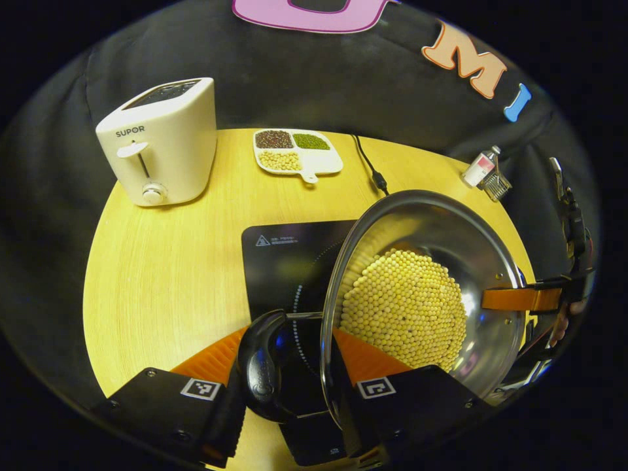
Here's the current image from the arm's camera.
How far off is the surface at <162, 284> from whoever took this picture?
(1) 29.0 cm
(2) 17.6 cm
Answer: 2
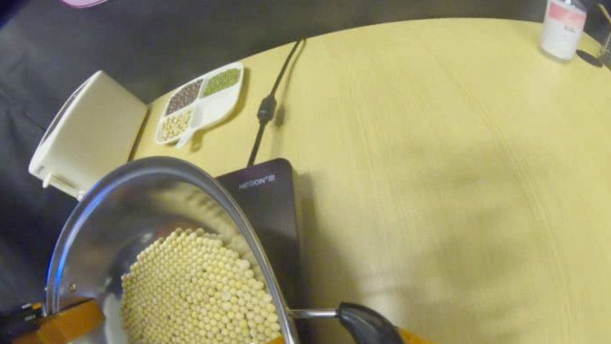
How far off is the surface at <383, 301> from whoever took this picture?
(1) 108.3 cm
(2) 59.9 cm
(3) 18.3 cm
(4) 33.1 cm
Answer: 3
